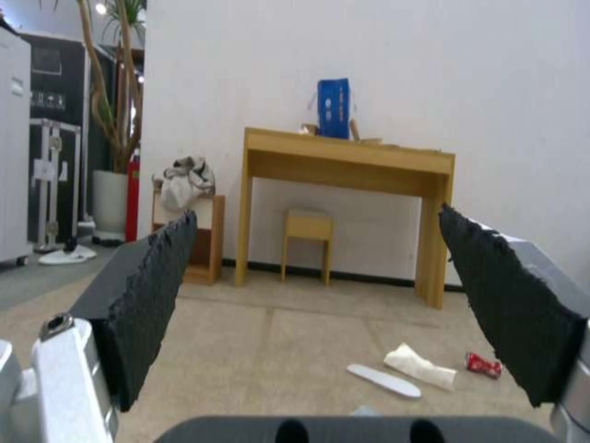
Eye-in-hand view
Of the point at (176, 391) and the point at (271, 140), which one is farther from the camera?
point at (271, 140)
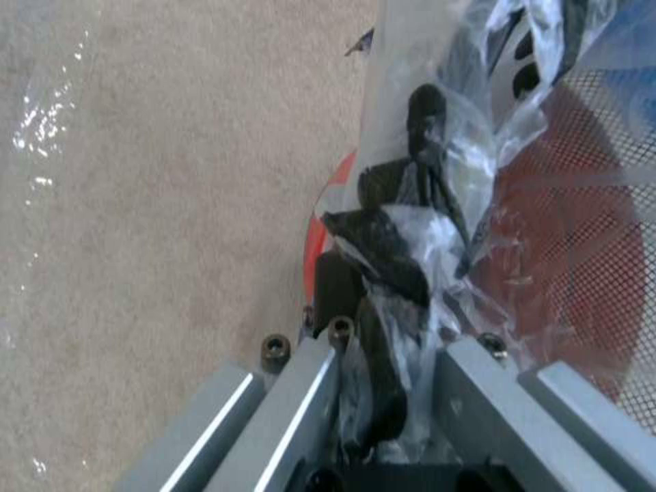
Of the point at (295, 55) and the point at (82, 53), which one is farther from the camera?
point at (295, 55)
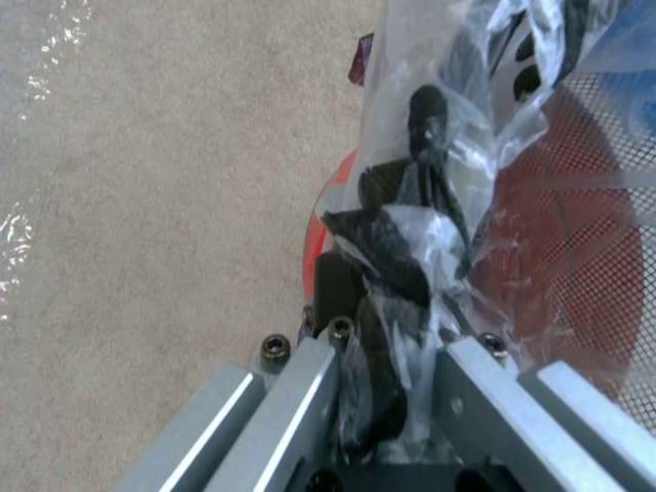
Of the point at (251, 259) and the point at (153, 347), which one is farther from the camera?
point at (251, 259)
